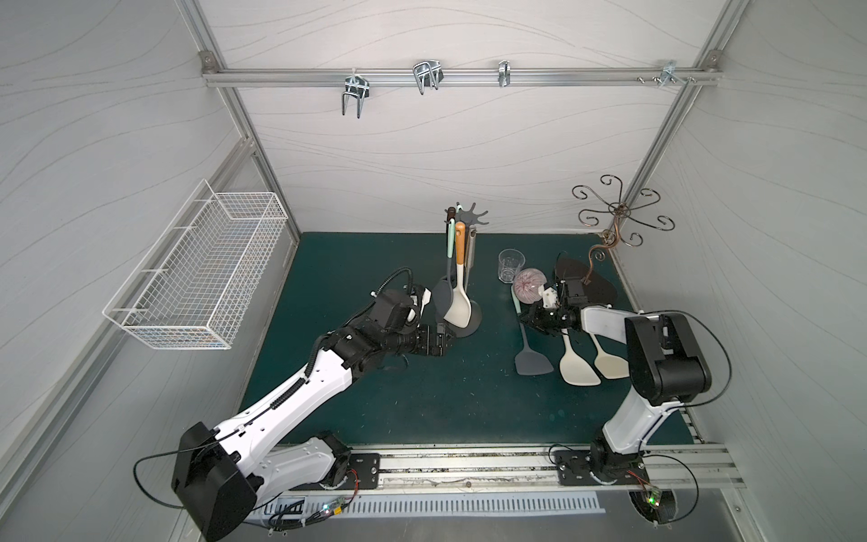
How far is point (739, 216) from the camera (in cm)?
74.4
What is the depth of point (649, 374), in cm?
49.6
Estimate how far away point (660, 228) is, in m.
0.81
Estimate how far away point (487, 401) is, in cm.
85.3
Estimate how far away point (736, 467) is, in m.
0.76
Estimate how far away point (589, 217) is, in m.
0.82
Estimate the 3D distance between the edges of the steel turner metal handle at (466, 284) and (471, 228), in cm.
17.5
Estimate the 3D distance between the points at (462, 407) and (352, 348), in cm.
42.8
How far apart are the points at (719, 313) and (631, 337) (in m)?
0.44
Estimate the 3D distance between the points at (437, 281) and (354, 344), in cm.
41.2
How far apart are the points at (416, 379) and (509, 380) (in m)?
0.25
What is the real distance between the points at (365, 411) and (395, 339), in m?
0.33
